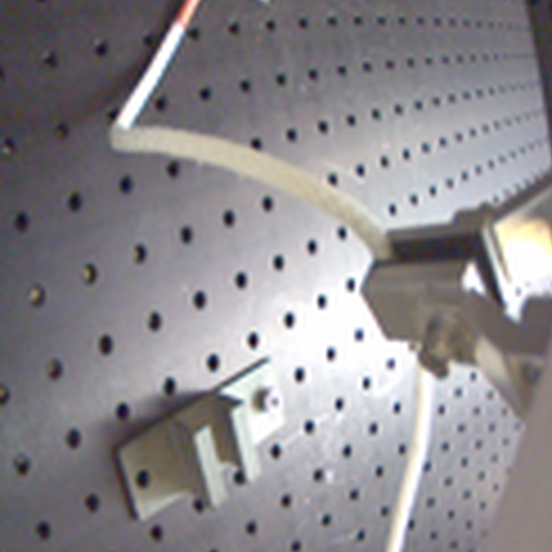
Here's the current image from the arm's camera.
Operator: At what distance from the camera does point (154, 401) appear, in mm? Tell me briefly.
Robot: From the lens, point (154, 401) is about 210 mm away.
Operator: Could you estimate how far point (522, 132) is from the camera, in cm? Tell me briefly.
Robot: Relative to the camera, point (522, 132) sits at a depth of 42.2 cm.
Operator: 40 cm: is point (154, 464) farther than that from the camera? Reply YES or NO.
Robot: NO
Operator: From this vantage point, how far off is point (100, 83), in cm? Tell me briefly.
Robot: The distance between the lens and point (100, 83) is 19.4 cm.
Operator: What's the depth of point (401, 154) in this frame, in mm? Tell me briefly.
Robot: Point (401, 154) appears at a camera distance of 311 mm.
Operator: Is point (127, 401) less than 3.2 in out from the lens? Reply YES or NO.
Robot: NO
